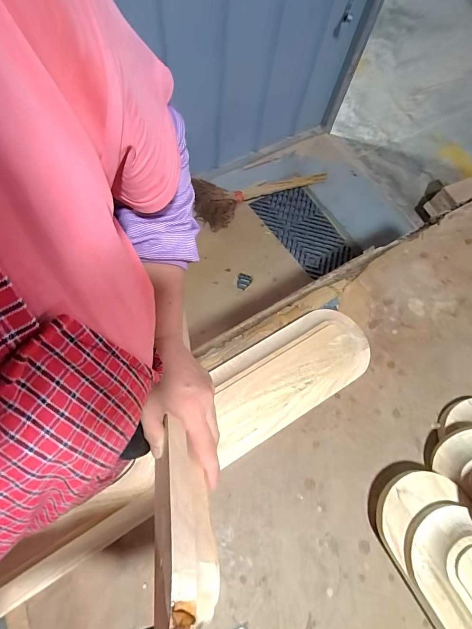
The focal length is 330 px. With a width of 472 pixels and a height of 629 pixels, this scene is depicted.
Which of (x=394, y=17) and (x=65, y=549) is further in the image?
(x=394, y=17)

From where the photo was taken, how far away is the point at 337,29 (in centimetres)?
122.6

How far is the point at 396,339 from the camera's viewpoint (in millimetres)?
575

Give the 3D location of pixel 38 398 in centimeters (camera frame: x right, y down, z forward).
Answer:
(-9.7, 4.1, 15.6)

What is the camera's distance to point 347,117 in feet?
6.095

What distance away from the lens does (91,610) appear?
1.301 ft

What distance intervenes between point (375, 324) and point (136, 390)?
47.3cm

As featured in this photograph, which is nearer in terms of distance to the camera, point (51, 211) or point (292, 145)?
point (51, 211)

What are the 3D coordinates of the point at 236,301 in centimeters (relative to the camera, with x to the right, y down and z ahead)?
(-0.5, -5.5, 134.7)

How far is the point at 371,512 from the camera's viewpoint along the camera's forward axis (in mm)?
475

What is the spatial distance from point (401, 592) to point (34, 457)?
50.5 cm

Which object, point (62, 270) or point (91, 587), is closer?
point (62, 270)

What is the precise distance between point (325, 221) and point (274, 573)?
1.358m

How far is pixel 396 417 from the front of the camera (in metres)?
0.530

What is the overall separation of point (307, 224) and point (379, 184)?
41.4 centimetres

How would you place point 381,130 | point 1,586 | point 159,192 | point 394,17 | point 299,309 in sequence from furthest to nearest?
point 394,17
point 381,130
point 299,309
point 1,586
point 159,192

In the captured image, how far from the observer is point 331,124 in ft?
5.469

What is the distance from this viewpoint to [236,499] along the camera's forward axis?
466mm

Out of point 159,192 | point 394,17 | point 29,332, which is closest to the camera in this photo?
point 29,332

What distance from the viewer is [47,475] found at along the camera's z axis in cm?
17.4

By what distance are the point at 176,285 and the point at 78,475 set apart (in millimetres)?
187

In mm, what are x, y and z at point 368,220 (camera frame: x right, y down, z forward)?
(638, -465, 1683)

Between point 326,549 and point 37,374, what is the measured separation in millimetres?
461
